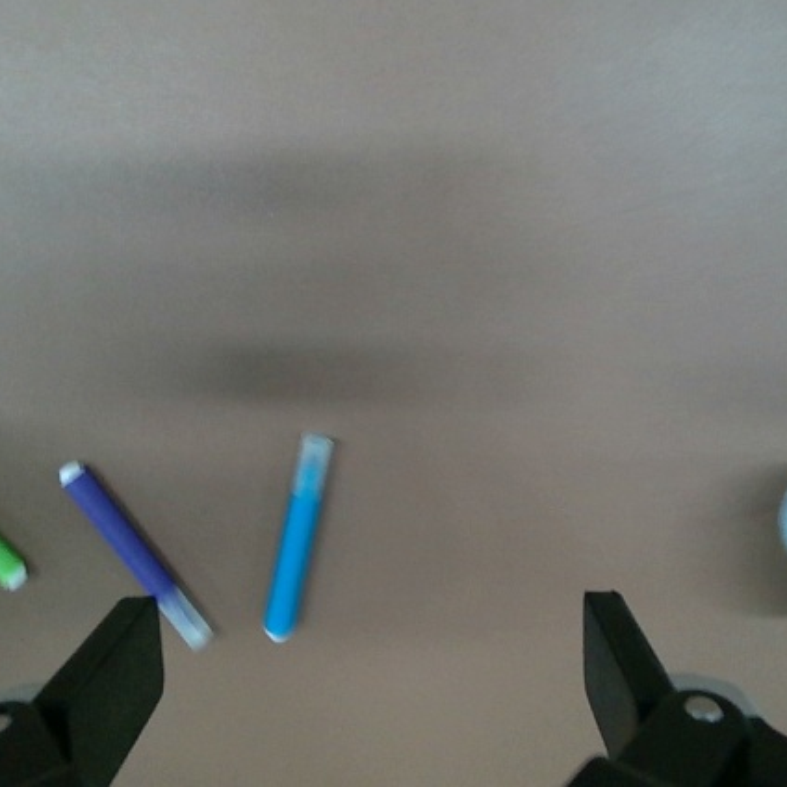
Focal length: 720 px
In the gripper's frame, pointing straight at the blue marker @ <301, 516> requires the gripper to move down.
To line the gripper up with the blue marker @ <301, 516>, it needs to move 54 millimetres left.
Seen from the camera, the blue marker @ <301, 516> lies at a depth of 403 millimetres.
